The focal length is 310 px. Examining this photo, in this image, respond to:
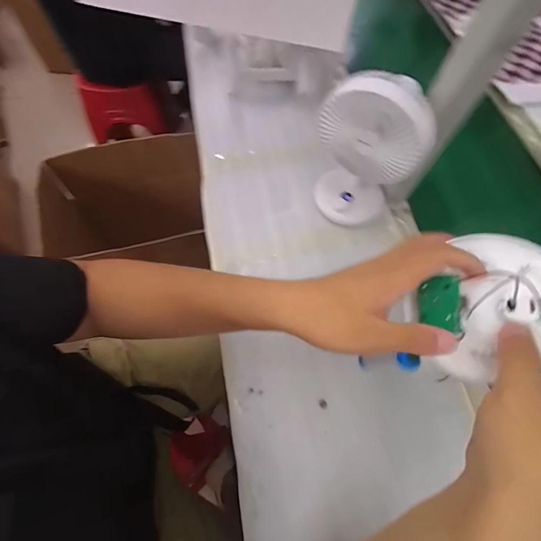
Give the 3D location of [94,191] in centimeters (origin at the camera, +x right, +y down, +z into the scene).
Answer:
(-61.7, -27.7, 106.5)

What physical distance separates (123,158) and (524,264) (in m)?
1.052

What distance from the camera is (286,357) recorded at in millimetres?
404

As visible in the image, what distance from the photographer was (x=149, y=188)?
1111 millimetres

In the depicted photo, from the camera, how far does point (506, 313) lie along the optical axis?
22.3cm

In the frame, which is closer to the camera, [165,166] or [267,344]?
[267,344]

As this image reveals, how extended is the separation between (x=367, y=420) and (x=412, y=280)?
0.731 ft

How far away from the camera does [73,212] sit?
1109mm

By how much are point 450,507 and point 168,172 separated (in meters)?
1.101

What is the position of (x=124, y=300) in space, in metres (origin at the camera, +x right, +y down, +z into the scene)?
(-0.137, 0.028, 0.286)

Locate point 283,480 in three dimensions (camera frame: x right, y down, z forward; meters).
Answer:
(0.015, 0.240, 0.354)

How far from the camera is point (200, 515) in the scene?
52.3 cm

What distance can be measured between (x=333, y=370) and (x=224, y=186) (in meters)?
0.340

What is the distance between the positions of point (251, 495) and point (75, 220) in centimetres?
114.9

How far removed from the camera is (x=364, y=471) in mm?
344

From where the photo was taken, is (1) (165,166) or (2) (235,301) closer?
(2) (235,301)

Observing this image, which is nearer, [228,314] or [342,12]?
[228,314]

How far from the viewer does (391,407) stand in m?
0.366

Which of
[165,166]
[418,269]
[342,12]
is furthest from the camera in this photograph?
[165,166]

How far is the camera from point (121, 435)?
22.35 inches

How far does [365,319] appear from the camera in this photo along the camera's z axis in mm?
214

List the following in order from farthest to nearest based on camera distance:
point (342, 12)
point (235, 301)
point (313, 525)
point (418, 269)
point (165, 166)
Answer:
point (165, 166)
point (342, 12)
point (313, 525)
point (235, 301)
point (418, 269)

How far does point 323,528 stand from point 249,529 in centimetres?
7.9
